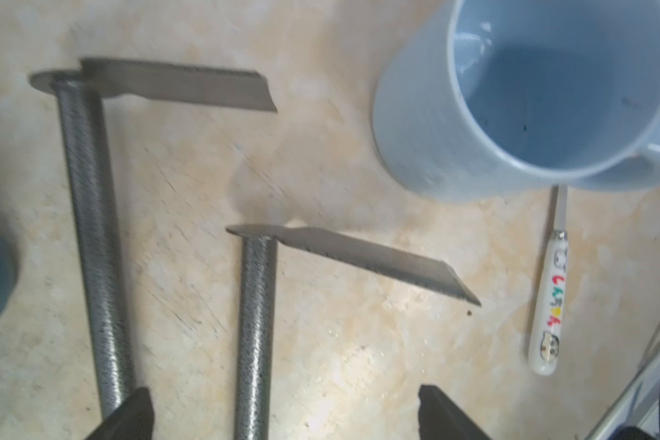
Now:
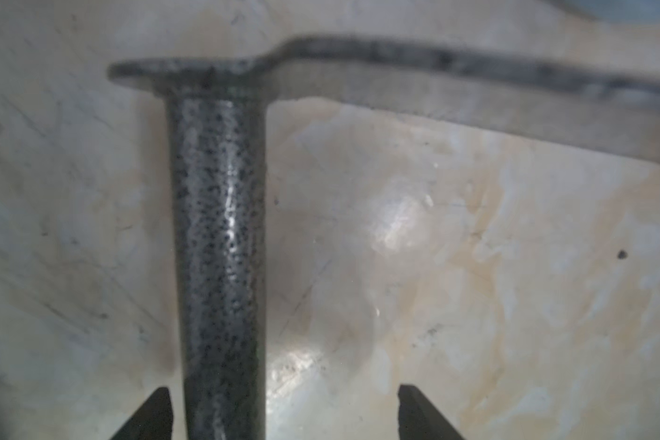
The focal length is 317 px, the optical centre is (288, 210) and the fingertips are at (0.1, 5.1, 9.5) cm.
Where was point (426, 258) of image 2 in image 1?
[357, 306]
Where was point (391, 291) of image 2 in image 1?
[339, 322]
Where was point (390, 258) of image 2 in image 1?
[338, 304]
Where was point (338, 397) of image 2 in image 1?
[311, 380]
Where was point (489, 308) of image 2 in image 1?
[394, 337]
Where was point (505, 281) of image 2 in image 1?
[402, 323]
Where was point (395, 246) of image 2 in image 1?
[340, 298]
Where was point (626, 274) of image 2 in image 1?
[474, 325]
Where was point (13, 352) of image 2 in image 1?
[157, 336]
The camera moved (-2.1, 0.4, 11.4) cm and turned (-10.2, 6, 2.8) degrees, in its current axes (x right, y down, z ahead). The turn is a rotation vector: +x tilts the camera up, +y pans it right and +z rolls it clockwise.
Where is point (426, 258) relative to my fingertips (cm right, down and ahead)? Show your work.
In image 1: (357, 306)
Lens distortion: small
With the camera's turn undone = (357, 306) rotated by (10.2, -6, -2.8) degrees = (324, 243)
Disparity in x = 324 − 426 = -102 px
Pixels from centre = 324 − 288 = 36 px
Depth = (focal length × move right − pixels from centre × move ahead) ÷ disparity = (317 × (-2.1) − 36 × 11.4) ÷ (-102) = (-665.7 − 410.4) ÷ (-102) = -1076.1 ÷ (-102) = 10.5 cm
Right of the camera = (x − centre x) × depth ÷ focal length = (426 − 288) × 10.5 ÷ 317 = 4.6 cm
Down from the camera = (y − centre y) × depth ÷ focal length = (258 − 210) × 10.5 ÷ 317 = 1.6 cm
Offset = (right, down, depth) − fingertips = (4.6, 1.6, 10.5) − (0.1, 5.1, 9.5) = (4.5, -3.5, 1.0) cm
Between the fingers? no
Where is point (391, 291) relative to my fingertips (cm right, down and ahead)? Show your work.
In image 1: (339, 322)
Lens distortion: small
With the camera's turn undone = (339, 322) rotated by (10.2, -6, -2.8) degrees = (308, 259)
Disparity in x = 308 − 391 = -83 px
Pixels from centre = 308 − 288 = 20 px
Depth = (focal length × move right − pixels from centre × move ahead) ÷ disparity = (317 × (-2.1) − 20 × 11.4) ÷ (-83) = (-665.7 − 228) ÷ (-83) = -893.7 ÷ (-83) = 10.8 cm
Right of the camera ≈ 3.5 cm
Down from the camera ≈ 2.6 cm
Offset = (right, down, depth) − fingertips = (3.5, 2.6, 10.8) − (0.1, 5.1, 9.5) = (3.4, -2.5, 1.3) cm
Between the fingers? no
